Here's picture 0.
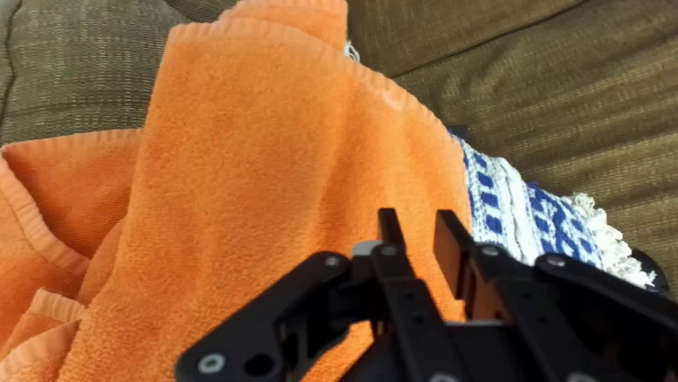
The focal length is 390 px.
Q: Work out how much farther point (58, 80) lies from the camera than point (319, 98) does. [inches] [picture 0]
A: Approx. 5.0 in.
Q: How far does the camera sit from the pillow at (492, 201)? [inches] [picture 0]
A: Approx. 12.1 in.
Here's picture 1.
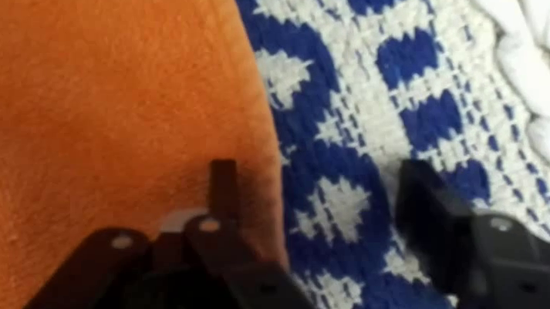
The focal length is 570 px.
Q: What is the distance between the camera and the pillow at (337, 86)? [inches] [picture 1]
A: Approx. 6.5 in.
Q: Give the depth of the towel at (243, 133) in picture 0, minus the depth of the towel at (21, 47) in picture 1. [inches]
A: 2.1 in.
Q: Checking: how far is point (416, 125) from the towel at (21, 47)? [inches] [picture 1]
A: Approx. 4.5 in.
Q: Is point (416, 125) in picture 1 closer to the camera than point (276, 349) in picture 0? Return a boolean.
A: False
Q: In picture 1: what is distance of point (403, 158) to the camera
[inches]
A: Approx. 6.4 in.
